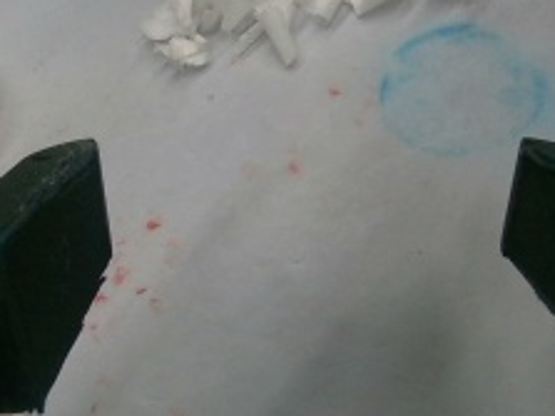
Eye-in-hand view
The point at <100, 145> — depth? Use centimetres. 18.8 centimetres.
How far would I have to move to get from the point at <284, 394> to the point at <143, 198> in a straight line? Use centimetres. 7.8 centimetres.
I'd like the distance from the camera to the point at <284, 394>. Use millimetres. 127 millimetres.
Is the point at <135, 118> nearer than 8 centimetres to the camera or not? No.
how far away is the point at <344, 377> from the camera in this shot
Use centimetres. 12.5 centimetres.
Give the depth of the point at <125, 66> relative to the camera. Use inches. 8.1 inches.
